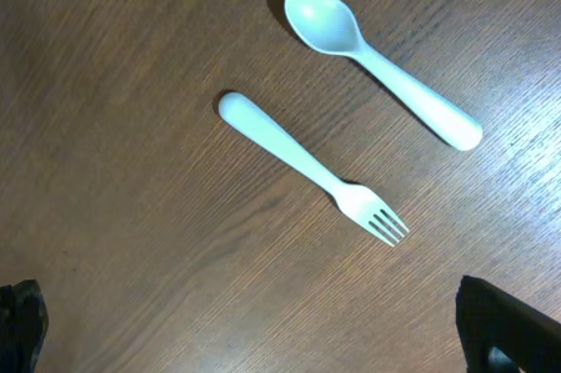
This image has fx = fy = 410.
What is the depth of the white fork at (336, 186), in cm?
30.3
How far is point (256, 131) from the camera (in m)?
0.28
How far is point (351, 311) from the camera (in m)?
0.32
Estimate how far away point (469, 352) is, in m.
0.09
